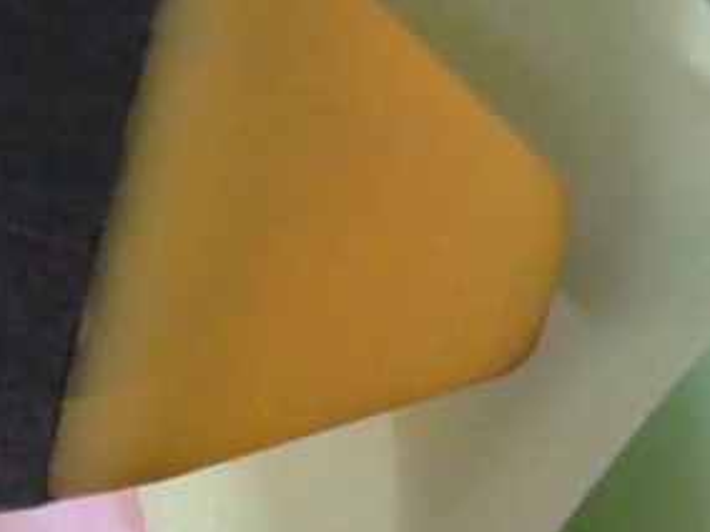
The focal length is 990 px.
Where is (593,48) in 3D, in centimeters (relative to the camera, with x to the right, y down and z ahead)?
(2.3, -2.1, 9.2)

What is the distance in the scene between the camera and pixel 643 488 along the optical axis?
0.279ft

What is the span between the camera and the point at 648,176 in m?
0.087

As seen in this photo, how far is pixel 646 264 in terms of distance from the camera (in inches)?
3.39

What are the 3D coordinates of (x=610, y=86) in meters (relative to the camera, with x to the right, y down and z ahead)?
(0.024, -0.017, 0.091)

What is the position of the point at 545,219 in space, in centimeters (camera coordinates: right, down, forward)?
(1.4, -0.3, 7.4)

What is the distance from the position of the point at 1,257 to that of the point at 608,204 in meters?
0.056

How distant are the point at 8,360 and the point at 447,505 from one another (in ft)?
0.179

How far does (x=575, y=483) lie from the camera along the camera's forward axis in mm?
88

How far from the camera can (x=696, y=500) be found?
8.2cm

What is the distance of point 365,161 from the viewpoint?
2.36 inches

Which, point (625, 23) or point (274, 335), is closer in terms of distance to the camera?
point (274, 335)

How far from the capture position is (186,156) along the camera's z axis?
53 millimetres

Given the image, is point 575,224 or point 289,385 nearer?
point 289,385

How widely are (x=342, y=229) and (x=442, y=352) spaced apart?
14 millimetres

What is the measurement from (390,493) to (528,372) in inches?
0.81

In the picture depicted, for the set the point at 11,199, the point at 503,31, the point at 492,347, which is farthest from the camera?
the point at 503,31

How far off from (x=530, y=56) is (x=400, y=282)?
4.2 cm

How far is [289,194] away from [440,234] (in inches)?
0.50

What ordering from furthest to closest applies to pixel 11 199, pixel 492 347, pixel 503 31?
pixel 503 31
pixel 492 347
pixel 11 199

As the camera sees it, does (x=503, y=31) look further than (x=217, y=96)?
Yes

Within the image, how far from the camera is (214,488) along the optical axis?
0.392 ft

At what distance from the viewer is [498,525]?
0.092 meters
